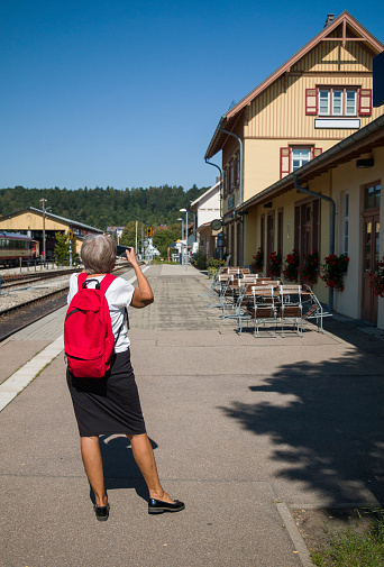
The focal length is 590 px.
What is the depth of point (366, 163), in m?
11.203
